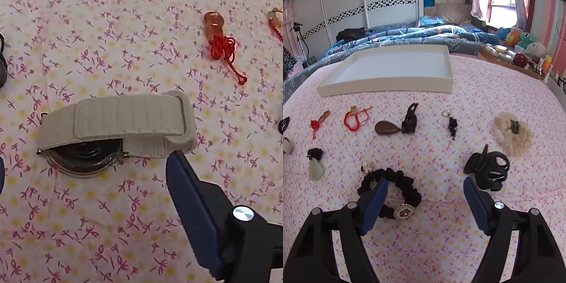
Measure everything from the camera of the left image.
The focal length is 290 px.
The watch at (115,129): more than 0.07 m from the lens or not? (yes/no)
yes
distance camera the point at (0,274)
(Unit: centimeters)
12.5
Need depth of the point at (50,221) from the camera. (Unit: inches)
5.6
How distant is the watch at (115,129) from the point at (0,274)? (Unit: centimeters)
9.7
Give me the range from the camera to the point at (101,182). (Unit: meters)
0.156
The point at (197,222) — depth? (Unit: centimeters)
9.0
